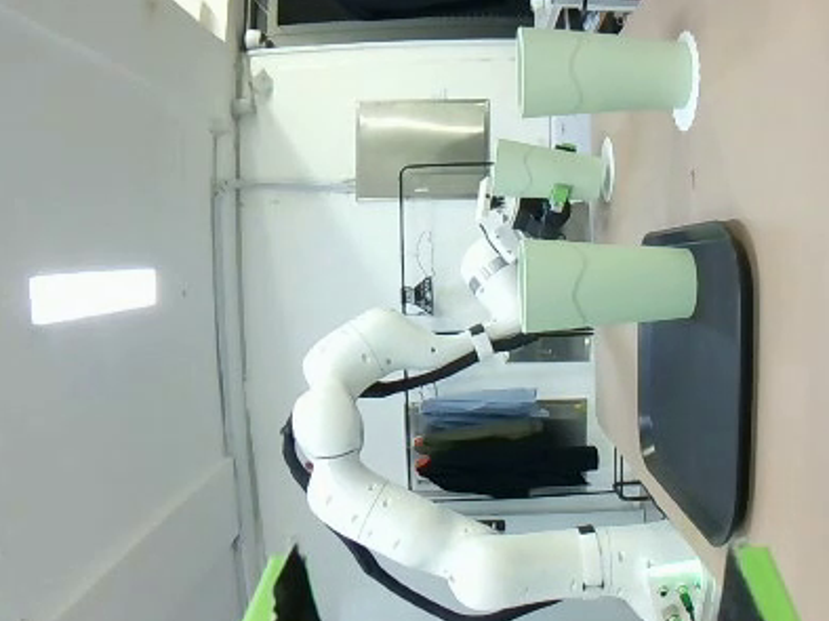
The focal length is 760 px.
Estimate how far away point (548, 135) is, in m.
4.216
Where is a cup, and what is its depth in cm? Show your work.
Position in the image: (579, 285)
Endpoints: (609, 245), (609, 323)
Apparent size = 323 - 245 = 78 px
True size: about 7.0 cm
Depth = focal length * true size / apparent size = 760 * 7.0 / 78 = 68.2 cm
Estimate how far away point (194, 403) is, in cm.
382.9
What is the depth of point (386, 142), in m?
4.257
